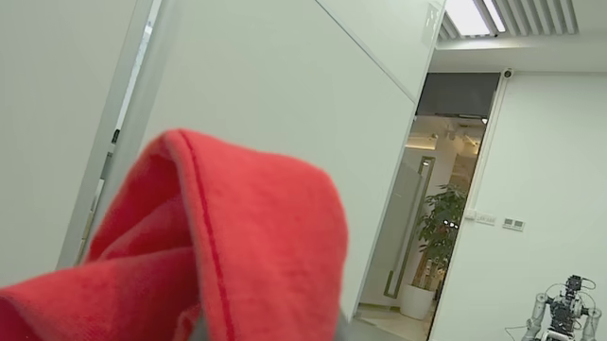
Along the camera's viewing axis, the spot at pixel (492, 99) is 173 inches out.
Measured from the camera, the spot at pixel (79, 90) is 27 inches away.
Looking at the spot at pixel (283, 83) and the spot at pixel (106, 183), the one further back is the spot at pixel (283, 83).
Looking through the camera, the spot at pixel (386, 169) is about 60 inches away.
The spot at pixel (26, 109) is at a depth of 25 inches.
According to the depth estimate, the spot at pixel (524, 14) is 143 inches from the camera.
